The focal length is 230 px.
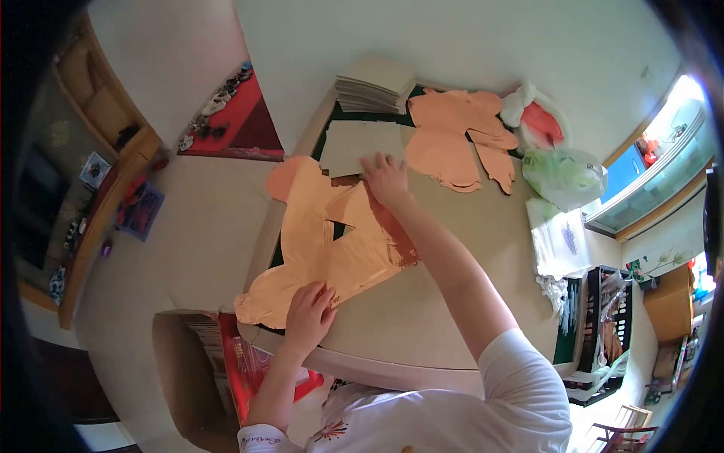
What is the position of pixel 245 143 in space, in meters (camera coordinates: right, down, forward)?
(-0.935, -0.621, 1.514)

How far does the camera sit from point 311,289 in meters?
0.408

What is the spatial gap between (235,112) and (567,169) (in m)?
2.396

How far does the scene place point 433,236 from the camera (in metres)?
0.346

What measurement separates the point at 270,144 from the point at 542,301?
1.753 metres

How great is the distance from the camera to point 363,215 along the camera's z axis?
0.517 m

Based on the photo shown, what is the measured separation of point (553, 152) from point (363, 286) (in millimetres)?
618

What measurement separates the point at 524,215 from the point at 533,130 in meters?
0.360

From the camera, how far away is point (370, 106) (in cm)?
61.9

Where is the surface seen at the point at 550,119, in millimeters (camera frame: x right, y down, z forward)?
(671, -386, 585)

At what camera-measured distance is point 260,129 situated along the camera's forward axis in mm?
1589

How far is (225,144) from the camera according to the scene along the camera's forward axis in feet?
4.985

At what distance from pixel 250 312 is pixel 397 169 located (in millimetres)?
438

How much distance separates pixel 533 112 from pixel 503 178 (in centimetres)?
35.8

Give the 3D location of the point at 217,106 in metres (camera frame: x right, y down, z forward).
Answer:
(-1.494, -1.169, 1.717)

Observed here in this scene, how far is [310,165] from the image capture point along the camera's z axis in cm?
55.3

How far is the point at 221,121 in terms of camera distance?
1.678 metres

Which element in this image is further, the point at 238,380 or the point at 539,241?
the point at 539,241

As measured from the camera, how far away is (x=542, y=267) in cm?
44.8
